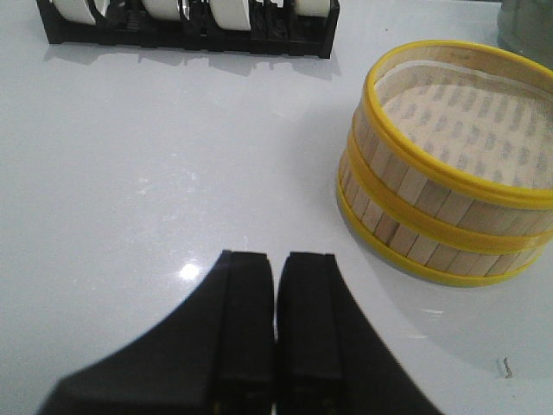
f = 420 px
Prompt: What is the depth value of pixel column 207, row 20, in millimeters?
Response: 621

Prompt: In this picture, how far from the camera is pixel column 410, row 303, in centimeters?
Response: 38.1

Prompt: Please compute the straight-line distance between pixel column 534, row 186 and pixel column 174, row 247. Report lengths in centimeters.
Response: 32.0

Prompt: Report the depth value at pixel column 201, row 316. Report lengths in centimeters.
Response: 8.2

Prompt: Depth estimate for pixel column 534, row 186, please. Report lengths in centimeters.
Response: 36.2

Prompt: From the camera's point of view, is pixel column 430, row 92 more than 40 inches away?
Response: no

